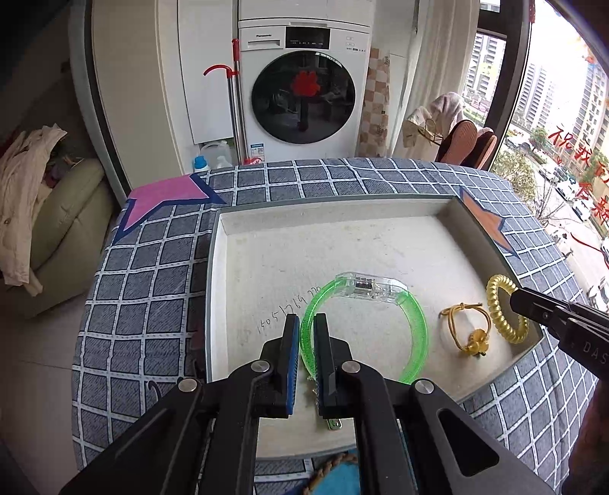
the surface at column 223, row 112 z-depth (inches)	35
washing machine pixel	column 305, row 88
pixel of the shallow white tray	column 236, row 229
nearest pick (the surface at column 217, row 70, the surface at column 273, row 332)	surface at column 273, row 332
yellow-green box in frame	no
